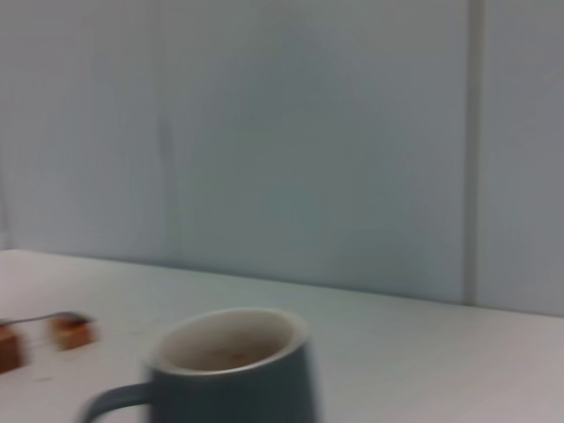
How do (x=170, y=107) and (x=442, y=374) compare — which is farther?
(x=170, y=107)

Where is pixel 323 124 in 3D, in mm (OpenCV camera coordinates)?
(41, -99, 602)

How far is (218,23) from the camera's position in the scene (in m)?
0.65

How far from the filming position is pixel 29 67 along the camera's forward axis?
86.1 centimetres

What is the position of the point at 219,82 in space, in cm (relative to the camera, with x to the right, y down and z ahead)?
(-8.5, -16.3, 66.9)

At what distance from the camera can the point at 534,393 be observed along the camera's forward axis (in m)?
0.37

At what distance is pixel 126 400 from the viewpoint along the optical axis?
33.0 cm

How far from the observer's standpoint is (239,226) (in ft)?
2.29

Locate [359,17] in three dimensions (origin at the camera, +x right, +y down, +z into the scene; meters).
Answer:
(0.074, -0.202, 0.555)

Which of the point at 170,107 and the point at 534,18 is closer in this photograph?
the point at 534,18

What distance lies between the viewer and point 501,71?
0.49 meters

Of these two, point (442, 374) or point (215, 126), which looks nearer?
point (442, 374)

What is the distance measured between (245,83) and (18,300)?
1.264 ft

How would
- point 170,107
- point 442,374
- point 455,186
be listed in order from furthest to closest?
point 170,107 > point 455,186 > point 442,374

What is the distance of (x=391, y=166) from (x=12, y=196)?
2.255 feet

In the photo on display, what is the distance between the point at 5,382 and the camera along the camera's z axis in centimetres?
44.3

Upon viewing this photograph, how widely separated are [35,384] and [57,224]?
51.0cm

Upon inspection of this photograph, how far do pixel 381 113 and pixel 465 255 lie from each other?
6.71 inches

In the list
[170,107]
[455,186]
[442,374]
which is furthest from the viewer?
[170,107]

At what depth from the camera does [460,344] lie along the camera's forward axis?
0.46 meters

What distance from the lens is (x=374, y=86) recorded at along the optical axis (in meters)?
0.56

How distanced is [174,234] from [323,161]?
0.887 ft

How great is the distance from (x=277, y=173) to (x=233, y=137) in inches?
3.03
